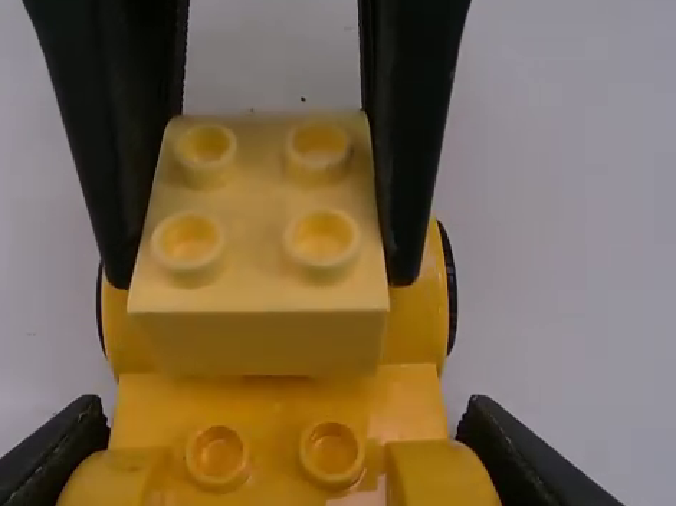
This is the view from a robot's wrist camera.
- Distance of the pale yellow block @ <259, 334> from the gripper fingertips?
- It's 2.7 cm.
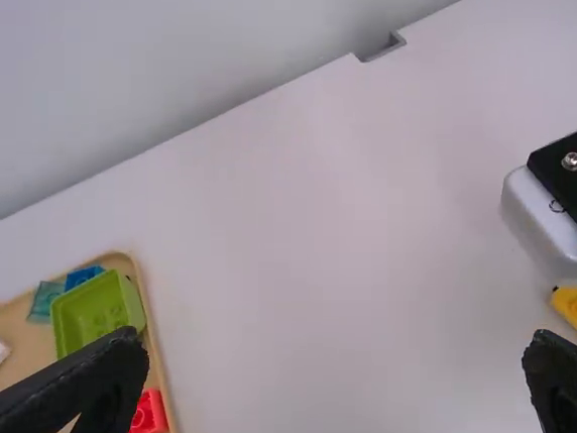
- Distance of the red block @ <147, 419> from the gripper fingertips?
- It's 27.8 cm.
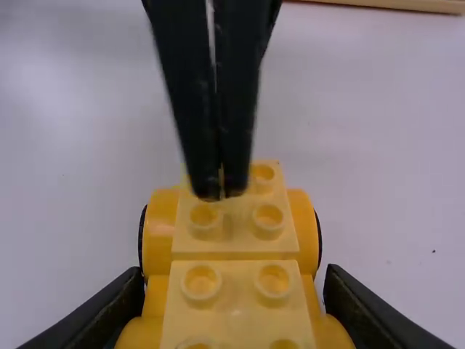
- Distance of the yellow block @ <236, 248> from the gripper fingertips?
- It's 2.6 cm.
